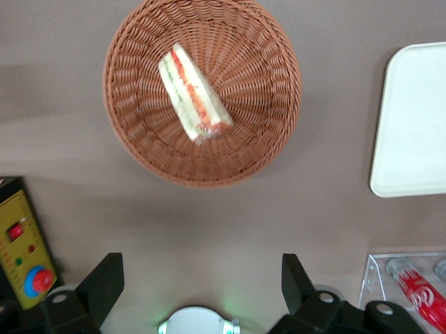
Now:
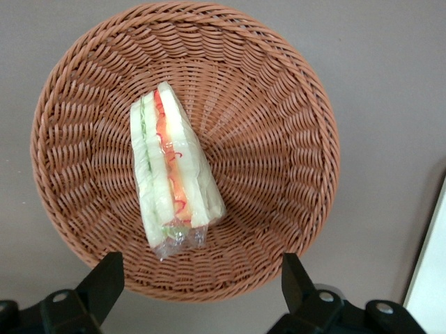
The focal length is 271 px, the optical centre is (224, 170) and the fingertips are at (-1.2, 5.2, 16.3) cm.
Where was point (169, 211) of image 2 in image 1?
[197, 118]
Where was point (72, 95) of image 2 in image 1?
[121, 65]
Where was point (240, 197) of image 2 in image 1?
[241, 112]
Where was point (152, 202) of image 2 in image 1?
[187, 116]
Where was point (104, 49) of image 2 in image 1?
[135, 30]
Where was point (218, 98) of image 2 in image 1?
[213, 46]
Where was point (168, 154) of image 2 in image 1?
[189, 88]
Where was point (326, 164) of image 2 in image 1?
[291, 76]
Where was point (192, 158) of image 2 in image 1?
[204, 87]
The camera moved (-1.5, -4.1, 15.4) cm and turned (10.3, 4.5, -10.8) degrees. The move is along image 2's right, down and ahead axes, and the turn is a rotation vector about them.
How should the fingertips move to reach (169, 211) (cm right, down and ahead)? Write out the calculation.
In image 1: (197, 118)
Lens distortion: small
Without the rotation = (197, 118) rotated by (-10.3, -4.5, 10.8) degrees = (182, 161)
Parallax in y = 161 - 211 = -50 px
Pixels from centre = 161 - 170 = -9 px
Depth = (focal length * move down - pixels from centre * move ahead) / parallax = (271 * (-4.1) - (-9) * 15.4) / (-50) = (-1111.1 - (-138.6)) / (-50) = -972.5 / (-50) = 19.4 cm
Right of the camera = (x - centre x) * depth / focal length = (169 - 224) * 19.4 / 271 = -3.9 cm
Down from the camera = (y - centre y) * depth / focal length = (211 - 170) * 19.4 / 271 = 2.9 cm
From the fingertips = (right, down, depth) - fingertips = (-3.9, 2.9, 19.4) - (-1.2, 5.2, 16.3) = (-2.7, -2.3, 3.1) cm
Between the fingers? no
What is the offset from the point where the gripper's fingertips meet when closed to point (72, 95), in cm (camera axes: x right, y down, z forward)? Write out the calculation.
In image 1: (121, 65)
Lens distortion: small
Without the rotation = (121, 65) rotated by (-10.3, -4.5, 10.8) degrees = (119, 97)
Parallax in x = 119 - 72 = 47 px
Pixels from centre = 119 - 224 = -105 px
Depth = (focal length * move right - pixels from centre * move ahead) / parallax = (271 * (-1.5) - (-105) * 15.4) / 47 = (-406.5 - (-1617)) / 47 = 1210.5 / 47 = 25.8 cm
Right of the camera ~ -14.7 cm
Down from the camera ~ -7.2 cm
From the fingertips = (right, down, depth) - fingertips = (-14.7, -7.2, 25.8) - (-1.2, 5.2, 16.3) = (-13.5, -12.4, 9.5) cm
Between the fingers? no
